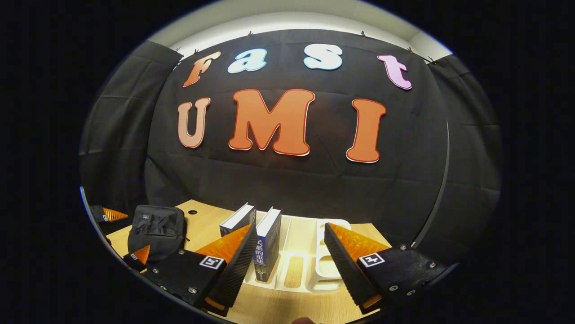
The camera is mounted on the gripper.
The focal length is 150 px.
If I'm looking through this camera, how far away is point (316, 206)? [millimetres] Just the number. 627
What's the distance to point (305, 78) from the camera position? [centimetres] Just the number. 49.6
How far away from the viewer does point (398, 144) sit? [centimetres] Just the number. 48.9
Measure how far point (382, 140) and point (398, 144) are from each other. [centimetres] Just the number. 9.0
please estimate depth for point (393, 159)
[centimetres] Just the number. 50.7
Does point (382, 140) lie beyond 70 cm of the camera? Nope
